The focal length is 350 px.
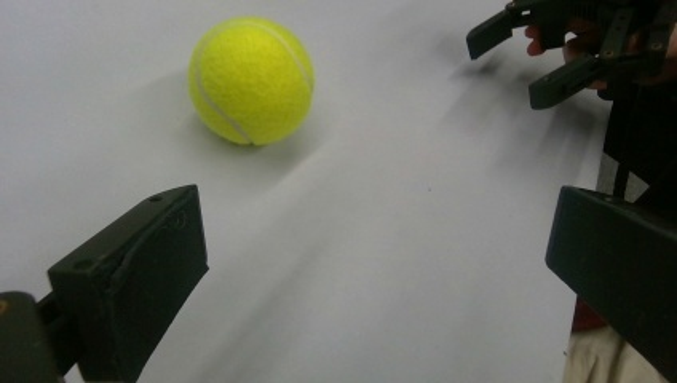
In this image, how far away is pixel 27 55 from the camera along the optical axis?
0.201 meters

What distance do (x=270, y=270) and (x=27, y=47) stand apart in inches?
7.76

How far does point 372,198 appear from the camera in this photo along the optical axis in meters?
0.215

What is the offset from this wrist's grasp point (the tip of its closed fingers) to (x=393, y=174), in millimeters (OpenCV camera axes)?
(27, -13, 119)

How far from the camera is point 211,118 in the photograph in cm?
17.5

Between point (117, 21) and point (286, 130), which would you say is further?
point (117, 21)

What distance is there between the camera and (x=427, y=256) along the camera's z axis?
20.5 centimetres

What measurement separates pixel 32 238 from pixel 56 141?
55 millimetres

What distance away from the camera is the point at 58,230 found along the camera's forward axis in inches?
6.19

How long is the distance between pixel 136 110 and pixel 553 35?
320mm

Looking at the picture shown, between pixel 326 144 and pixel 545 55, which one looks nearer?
pixel 326 144

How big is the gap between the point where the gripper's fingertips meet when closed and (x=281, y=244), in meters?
0.086

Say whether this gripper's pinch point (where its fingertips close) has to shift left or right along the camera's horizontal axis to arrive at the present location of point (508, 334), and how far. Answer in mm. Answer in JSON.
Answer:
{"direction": "right", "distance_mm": 85}

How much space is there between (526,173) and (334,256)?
0.576ft

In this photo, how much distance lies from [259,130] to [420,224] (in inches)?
4.40

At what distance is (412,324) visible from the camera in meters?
0.180

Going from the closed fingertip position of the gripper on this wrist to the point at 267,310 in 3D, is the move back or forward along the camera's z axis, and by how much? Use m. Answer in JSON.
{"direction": "forward", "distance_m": 0.053}

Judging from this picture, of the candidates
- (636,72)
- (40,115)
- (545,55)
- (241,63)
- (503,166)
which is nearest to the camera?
(241,63)

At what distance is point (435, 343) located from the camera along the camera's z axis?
178mm

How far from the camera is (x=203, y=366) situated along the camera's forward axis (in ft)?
0.478

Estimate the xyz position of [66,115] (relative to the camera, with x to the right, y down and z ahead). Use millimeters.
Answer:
(-149, -42, 188)

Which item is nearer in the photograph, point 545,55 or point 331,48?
point 331,48

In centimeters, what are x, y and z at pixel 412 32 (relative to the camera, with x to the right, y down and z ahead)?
(7.0, -15.2, 32.9)

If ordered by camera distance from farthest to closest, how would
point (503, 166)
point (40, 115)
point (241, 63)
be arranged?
point (503, 166) → point (40, 115) → point (241, 63)

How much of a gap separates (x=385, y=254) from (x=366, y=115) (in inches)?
4.20

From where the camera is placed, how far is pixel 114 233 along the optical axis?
6.7 cm

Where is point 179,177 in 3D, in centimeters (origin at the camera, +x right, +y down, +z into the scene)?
(-8.6, -0.8, 18.7)
